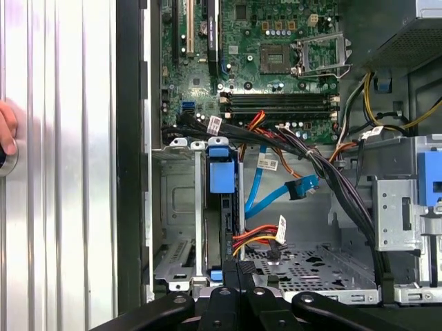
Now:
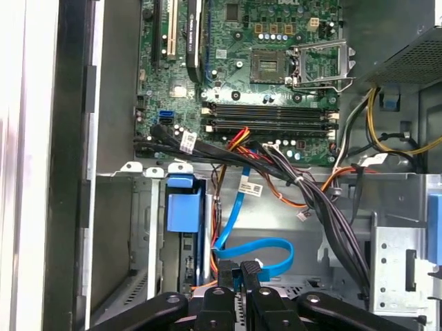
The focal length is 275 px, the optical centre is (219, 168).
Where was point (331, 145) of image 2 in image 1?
[334, 125]
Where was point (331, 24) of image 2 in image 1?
[329, 19]
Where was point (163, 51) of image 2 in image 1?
[182, 49]
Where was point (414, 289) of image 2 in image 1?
[409, 229]
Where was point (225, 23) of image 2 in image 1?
[235, 22]
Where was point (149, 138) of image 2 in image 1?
[175, 126]
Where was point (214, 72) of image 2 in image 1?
[228, 65]
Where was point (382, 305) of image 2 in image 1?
[385, 242]
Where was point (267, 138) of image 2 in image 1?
[278, 122]
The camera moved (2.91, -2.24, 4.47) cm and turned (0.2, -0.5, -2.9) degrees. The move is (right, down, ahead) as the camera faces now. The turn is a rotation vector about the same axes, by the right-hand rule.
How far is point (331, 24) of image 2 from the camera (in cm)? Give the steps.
Same point in image 1: (329, 19)
Lens distortion: small
Corrected for the turn = (329, 19) rotated by (-0.2, 0.5, 2.9) degrees = (339, 26)
Parallax in x = 339 - 331 = 8 px, too small to triangulate
Estimated depth ≈ 32.4 cm
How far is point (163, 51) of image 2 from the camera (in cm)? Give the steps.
Same point in image 1: (182, 49)
Lens distortion: small
Corrected for the turn = (182, 49) rotated by (-0.2, 0.5, 2.9) degrees = (191, 49)
Parallax in x = 191 - 163 = 28 px
Pixels from centre = 191 - 219 = -28 px
Depth = (focal length × move right - pixels from centre × move ahead) / parallax = (275 × 2.91 - (-28) × 4.47) / 28 = (800.25 - (-125.16)) / 28 = 925.41 / 28 = 33.1 cm
